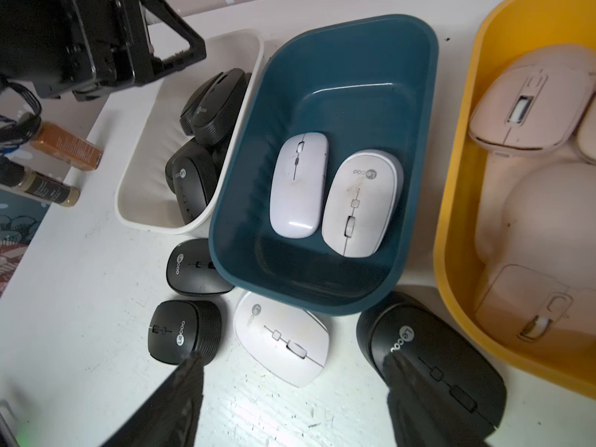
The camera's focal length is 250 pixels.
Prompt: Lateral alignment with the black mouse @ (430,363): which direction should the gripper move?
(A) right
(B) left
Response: A

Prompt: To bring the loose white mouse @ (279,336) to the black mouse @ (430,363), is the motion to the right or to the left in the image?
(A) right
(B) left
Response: A

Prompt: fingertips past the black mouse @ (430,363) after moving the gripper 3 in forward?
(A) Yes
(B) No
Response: A

